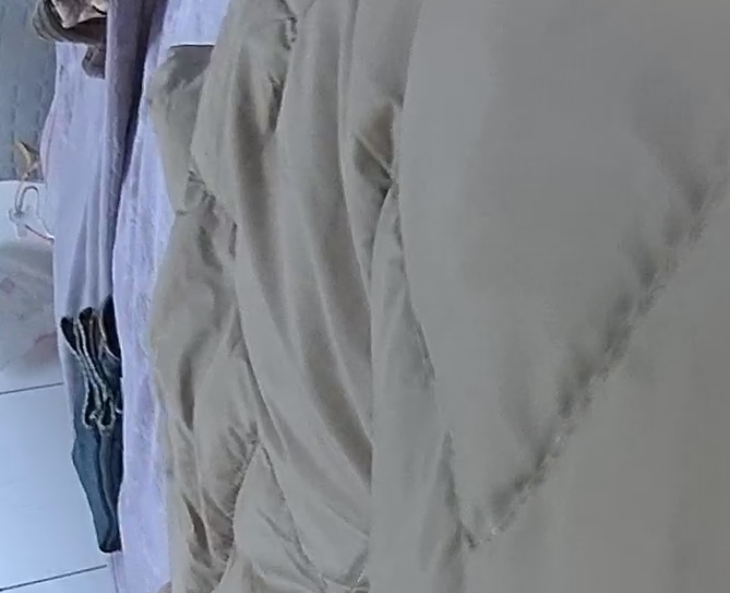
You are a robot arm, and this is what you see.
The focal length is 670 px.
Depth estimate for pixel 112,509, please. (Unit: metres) The distance between the lens and pixel 112,509 is 0.963 metres.
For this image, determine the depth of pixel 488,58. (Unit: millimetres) The estimated depth of pixel 488,58 from the camera is 68 millimetres.
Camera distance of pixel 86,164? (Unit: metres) From where the picture was taken, pixel 86,164 is about 1.055 metres away.
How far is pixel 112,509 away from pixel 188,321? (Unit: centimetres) The straight-line distance between pixel 112,509 and pixel 188,321 is 87.6 centimetres.
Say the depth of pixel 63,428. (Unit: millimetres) Looking through the camera, pixel 63,428 is about 2252 millimetres away.
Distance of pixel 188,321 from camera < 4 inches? Nope.
